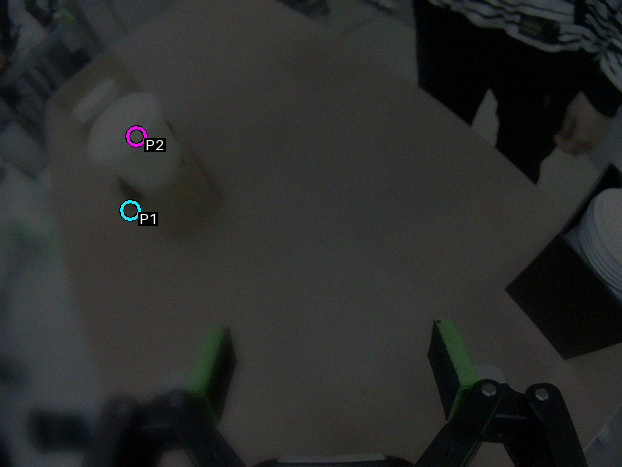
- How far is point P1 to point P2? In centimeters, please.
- 20.2 cm
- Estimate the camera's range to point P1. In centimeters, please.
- 48.2 cm
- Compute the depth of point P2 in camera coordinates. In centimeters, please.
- 31.3 cm
